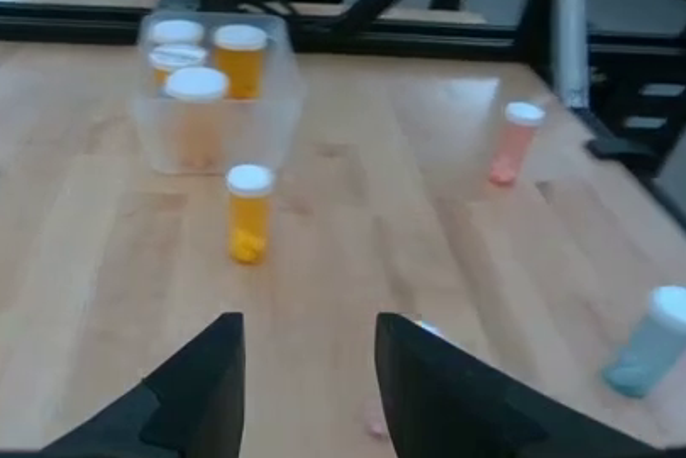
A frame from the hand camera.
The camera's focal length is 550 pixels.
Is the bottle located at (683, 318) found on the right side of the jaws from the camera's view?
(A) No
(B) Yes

B

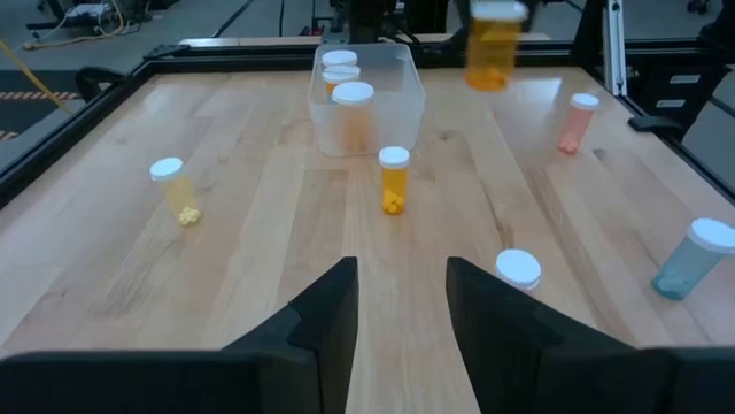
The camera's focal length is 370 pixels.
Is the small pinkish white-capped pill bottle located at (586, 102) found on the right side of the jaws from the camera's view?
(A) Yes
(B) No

A

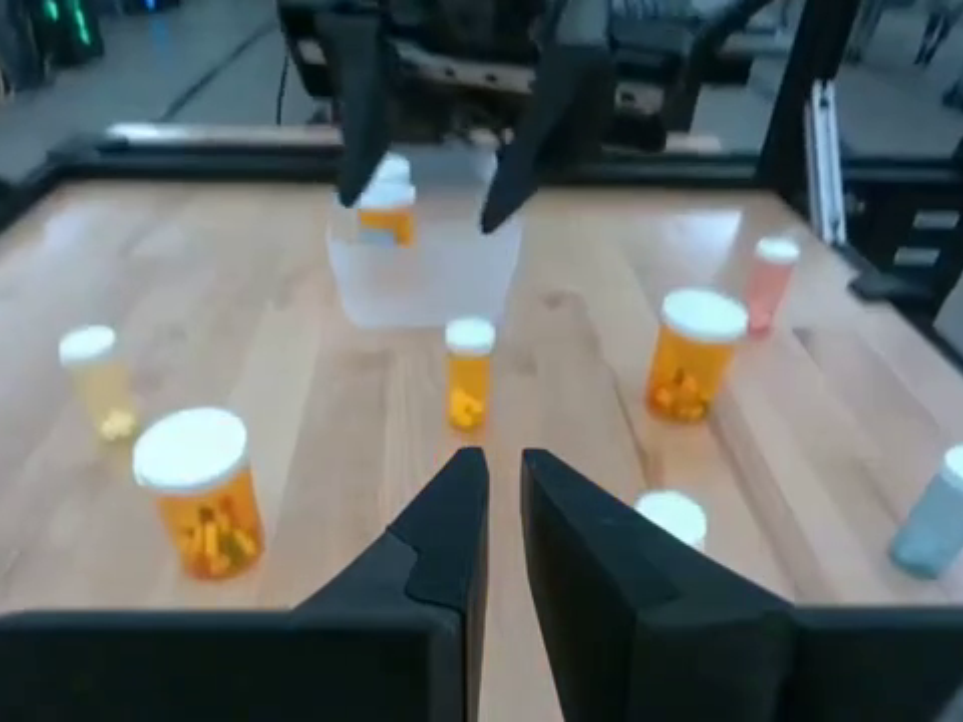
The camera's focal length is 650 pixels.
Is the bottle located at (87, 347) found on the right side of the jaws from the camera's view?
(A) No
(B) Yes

A

